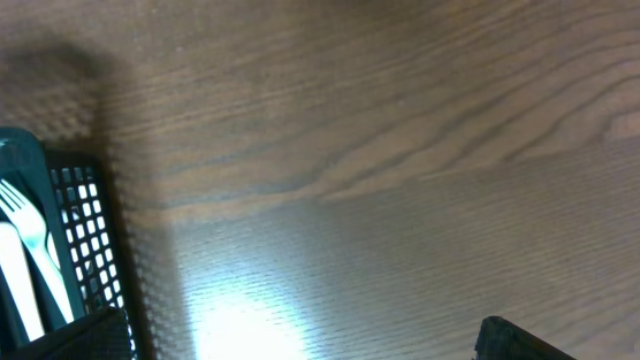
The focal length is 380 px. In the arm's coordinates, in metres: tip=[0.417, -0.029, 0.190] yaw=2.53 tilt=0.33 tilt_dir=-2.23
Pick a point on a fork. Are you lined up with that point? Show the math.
Fork: pixel (22, 213)
Spot straight below the gripper: (296, 223)
Error right in the image ≈ -0.212 m
Error up in the image ≈ 0.008 m
Image right, in the arm's axes = (cos(yaw), sin(yaw)) = (cos(2.53), sin(2.53)) = (-0.819, 0.574)
Image up, in the arm's axes = (-sin(yaw), cos(yaw)) = (-0.574, -0.819)
Move = error right × image right + error up × image up = -0.212 × (-0.819, 0.574) + 0.008 × (-0.574, -0.819) = (0.169, -0.128) m
Goal = tip + move = (0.417, -0.029) + (0.169, -0.128) = (0.586, -0.157) m
Length of the move = √(0.169² + (-0.128)²) = 0.212 m
Lined up (within 0.02 m)? 0.212 ≥ 0.02, so no
